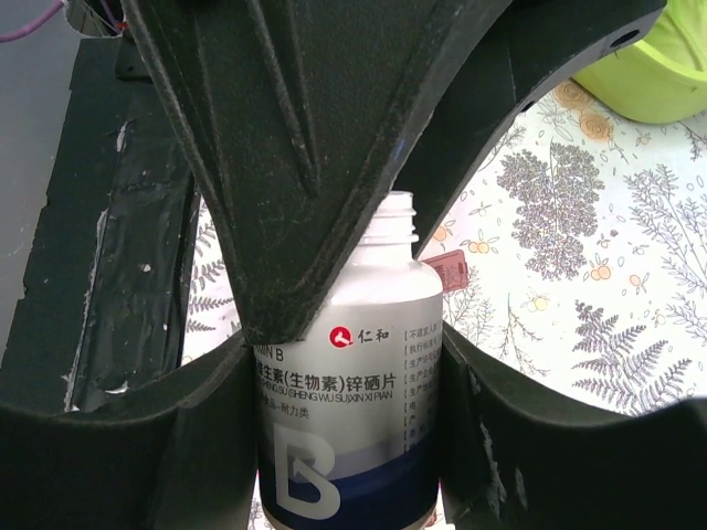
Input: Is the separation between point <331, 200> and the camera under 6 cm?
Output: no
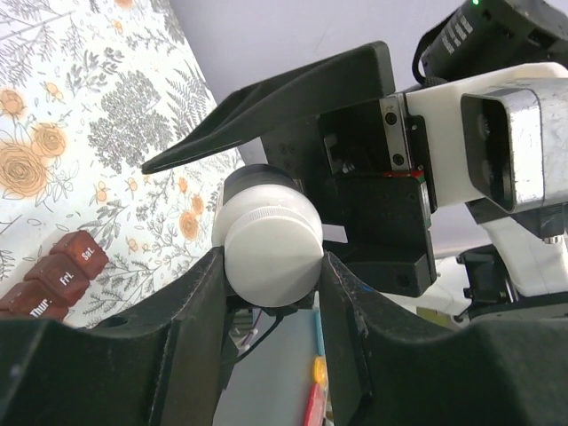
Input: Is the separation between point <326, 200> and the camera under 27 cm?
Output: yes
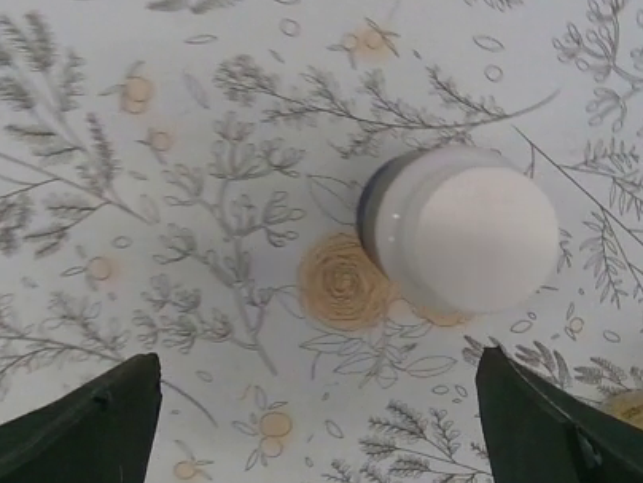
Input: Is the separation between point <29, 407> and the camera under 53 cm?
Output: yes
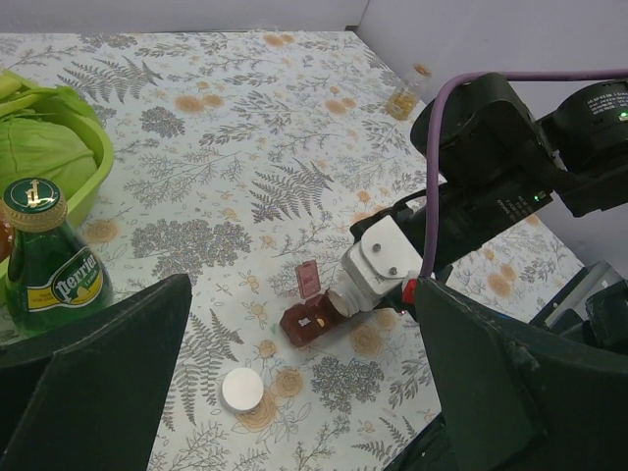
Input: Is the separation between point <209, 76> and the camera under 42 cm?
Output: no
